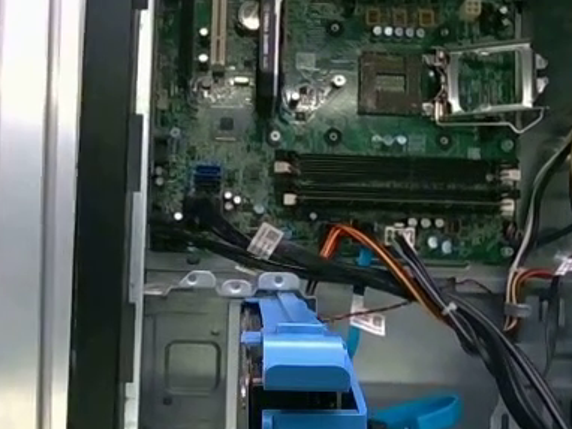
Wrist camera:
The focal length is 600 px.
<question>If I'm looking through this camera, how far away is pixel 92,47?</question>
<answer>Approx. 23.5 centimetres.</answer>
<question>If I'm looking through this camera, how far away is pixel 508,17?</question>
<answer>Approx. 41.6 centimetres.</answer>
<question>If I'm looking through this camera, how far away is pixel 57,150?</question>
<answer>Approx. 40.5 centimetres.</answer>
<question>If I'm looking through this camera, how far away is pixel 190,36?</question>
<answer>Approx. 39.4 centimetres.</answer>
